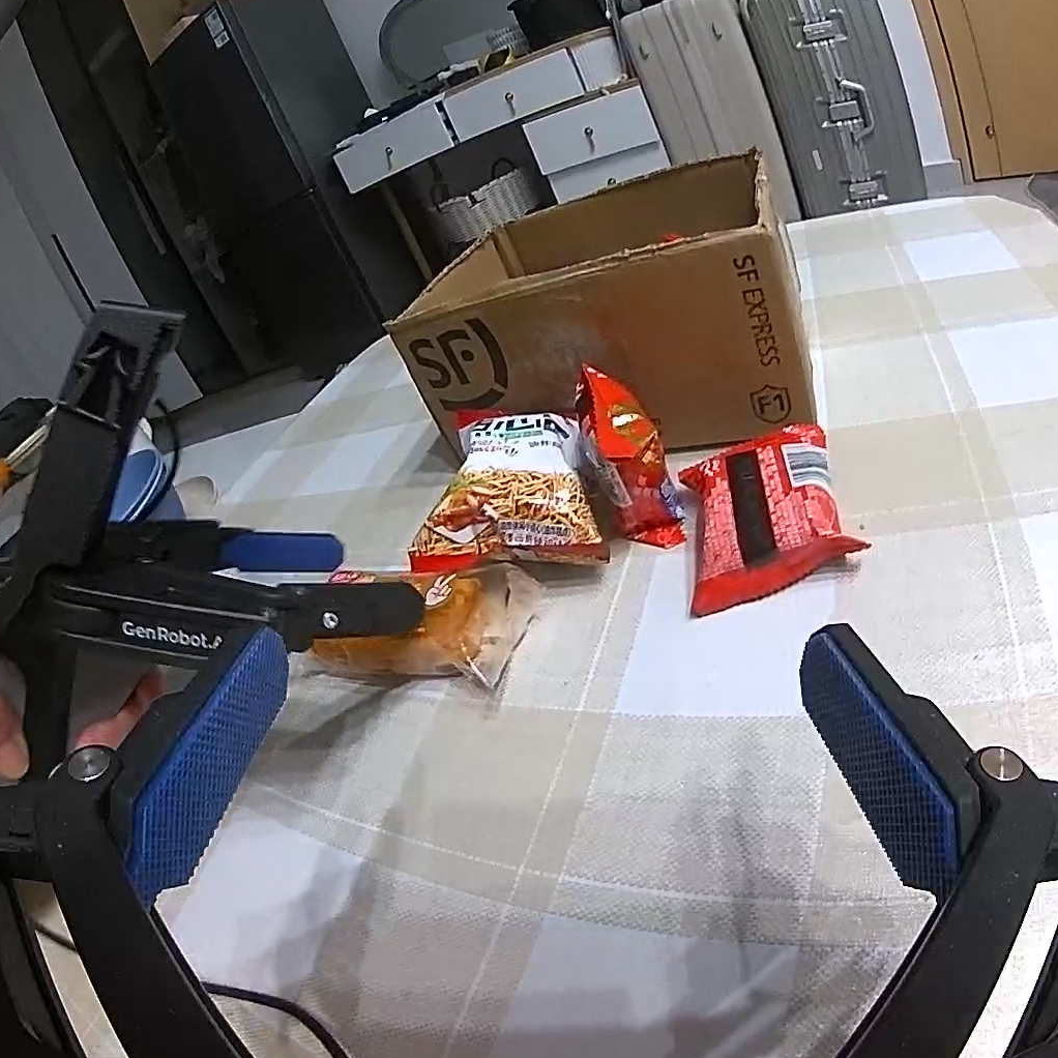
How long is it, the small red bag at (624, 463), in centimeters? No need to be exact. 7 cm
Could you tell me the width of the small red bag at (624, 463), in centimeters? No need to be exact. 3 cm
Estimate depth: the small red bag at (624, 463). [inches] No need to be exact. 9 in
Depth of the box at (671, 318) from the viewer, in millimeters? 259 mm
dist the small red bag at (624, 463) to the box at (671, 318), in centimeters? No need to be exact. 7 cm
